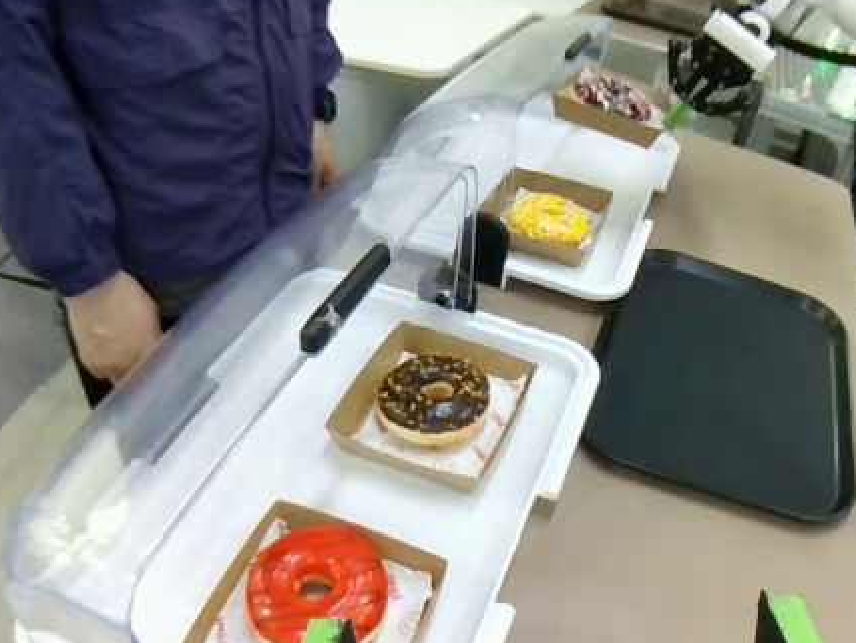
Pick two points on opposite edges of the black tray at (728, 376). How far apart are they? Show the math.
Physical span ≈ 27.0 cm
Edge pixels: (594, 341), (850, 426)
Span in pixels = √((850 − 594)² + (426 − 341)²) = 270 px
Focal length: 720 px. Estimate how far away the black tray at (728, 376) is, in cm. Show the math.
Distance = focal length × physical span / span in pixels = 720 × 27.0 / 270 = 72.0 cm
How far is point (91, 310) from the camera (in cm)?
57.0
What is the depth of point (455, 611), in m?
0.480
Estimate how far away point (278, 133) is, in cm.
68.2
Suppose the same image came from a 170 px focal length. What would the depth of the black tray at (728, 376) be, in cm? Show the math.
Distance = focal length × physical span / span in pixels = 170 × 27.0 / 270 = 17.0 cm
